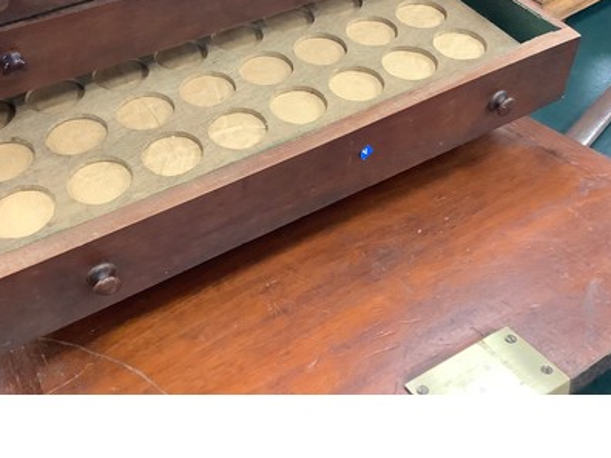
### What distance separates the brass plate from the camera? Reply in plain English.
Measured from the camera, the brass plate is 782 mm away.

